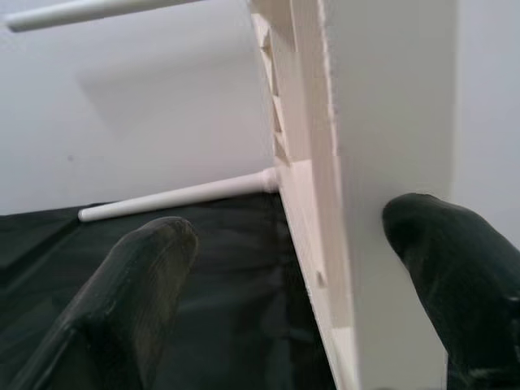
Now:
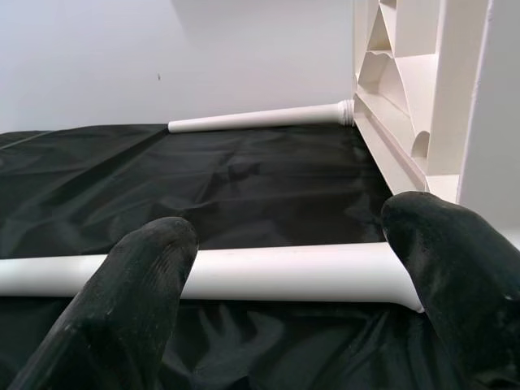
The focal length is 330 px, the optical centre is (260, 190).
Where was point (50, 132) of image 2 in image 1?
out of view
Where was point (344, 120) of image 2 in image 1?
[269, 189]
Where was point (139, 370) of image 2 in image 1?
on the gripper
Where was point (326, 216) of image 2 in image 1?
[237, 334]
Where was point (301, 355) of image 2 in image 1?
out of view
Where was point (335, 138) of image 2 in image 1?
[259, 212]
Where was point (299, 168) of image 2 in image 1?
[217, 260]
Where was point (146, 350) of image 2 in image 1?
on the gripper
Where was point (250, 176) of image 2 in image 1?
hidden
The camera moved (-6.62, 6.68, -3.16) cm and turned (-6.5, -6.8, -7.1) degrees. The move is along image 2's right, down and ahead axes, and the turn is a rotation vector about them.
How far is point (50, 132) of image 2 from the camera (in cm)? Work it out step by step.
Same point in image 1: out of view, so can't triangulate
Estimated depth: about 79.2 cm
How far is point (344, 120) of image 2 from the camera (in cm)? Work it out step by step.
Same point in image 1: (269, 189)
Lens distortion: small
Without the rotation = (269, 189) rotated by (6.5, 6.8, 7.1) degrees = (311, 155)
Shift in y = 155 - 120 = 35 px
Pixels from centre = 155 - 190 = -35 px
Depth = (focal length * move down - pixels from centre * move ahead) / shift = (330 * 6.68 - (-35) * (-3.16)) / 35 = (2204.4 - 110.6) / 35 = 2093.8 / 35 = 59.8 cm
